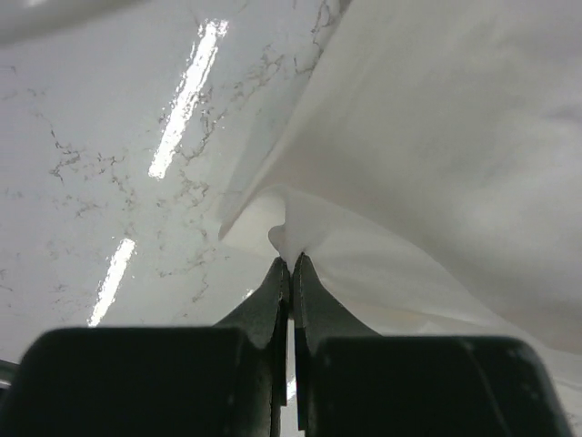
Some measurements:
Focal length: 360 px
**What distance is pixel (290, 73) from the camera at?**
about 0.19 m

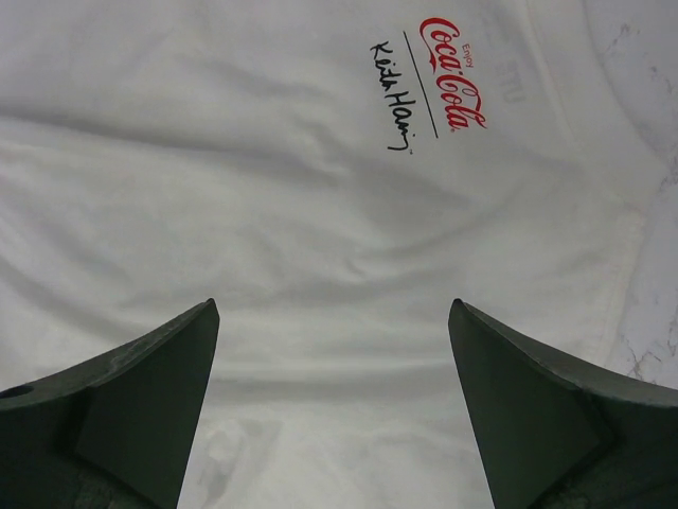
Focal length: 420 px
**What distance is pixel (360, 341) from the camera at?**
about 0.26 m

